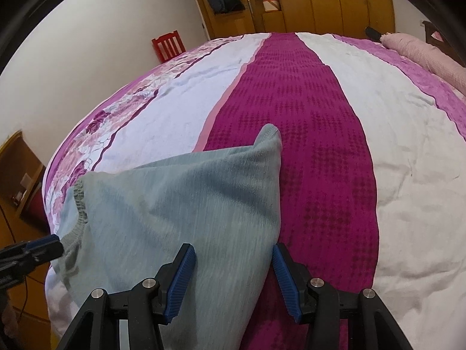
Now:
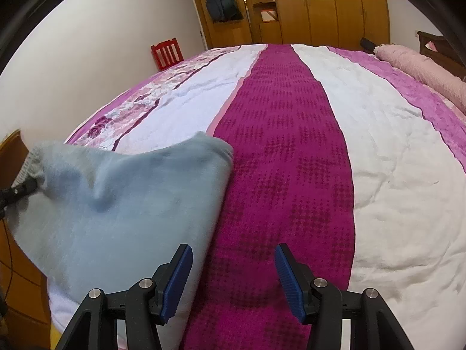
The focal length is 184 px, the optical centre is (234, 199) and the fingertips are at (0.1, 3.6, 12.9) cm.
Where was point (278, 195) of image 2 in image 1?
[289, 191]
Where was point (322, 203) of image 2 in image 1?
[341, 201]
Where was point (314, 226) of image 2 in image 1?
[333, 228]
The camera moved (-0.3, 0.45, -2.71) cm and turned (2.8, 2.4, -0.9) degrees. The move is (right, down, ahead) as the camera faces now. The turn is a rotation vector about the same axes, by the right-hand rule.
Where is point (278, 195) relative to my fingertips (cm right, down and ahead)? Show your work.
In image 1: (289, 191)
Lens distortion: small
Without the rotation = (289, 191) rotated by (-2.8, -2.4, 0.9) degrees = (281, 201)
Shift in y = 201 - 195 = 6 px, too small to triangulate
Depth by eye: about 17.3 cm
Right of the camera = (x - centre x) * depth / focal length = (278 - 234) * 17.3 / 184 = 4.1 cm
Down from the camera = (y - centre y) * depth / focal length = (195 - 199) * 17.3 / 184 = -0.4 cm
From the fingertips = (right, down, depth) - fingertips = (4.1, -0.4, 17.3) - (0.1, 3.6, 12.9) = (4.0, -4.0, 4.4) cm
Between the fingers? no
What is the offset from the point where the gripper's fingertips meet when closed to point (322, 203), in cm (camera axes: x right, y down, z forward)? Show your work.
In image 1: (341, 201)
Lens distortion: too large to triangulate
Depth by eye: about 15.7 cm
Right of the camera: about 8.2 cm
Down from the camera: about 0.4 cm
From the fingertips = (right, down, depth) - fingertips = (8.2, 0.4, 15.7) - (0.1, 3.6, 12.9) = (8.1, -3.2, 2.8) cm
Between the fingers? no
